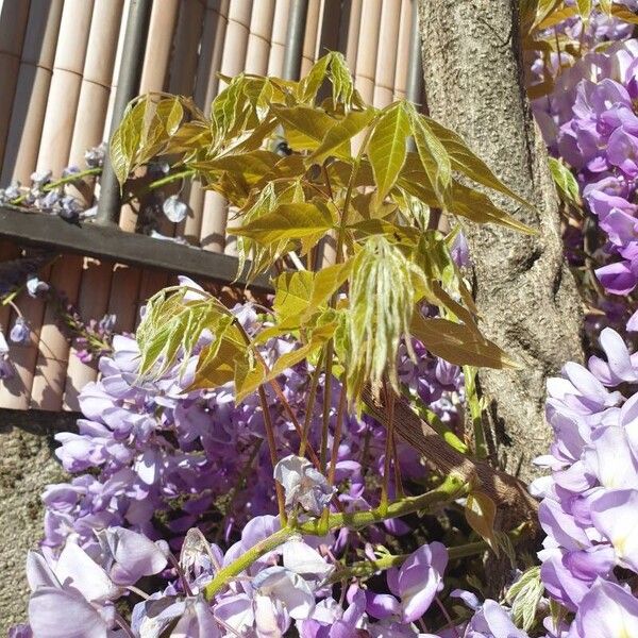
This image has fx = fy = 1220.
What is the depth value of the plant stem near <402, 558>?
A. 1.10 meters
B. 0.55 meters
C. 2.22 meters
B.
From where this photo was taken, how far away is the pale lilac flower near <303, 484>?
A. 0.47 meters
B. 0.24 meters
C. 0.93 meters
A.
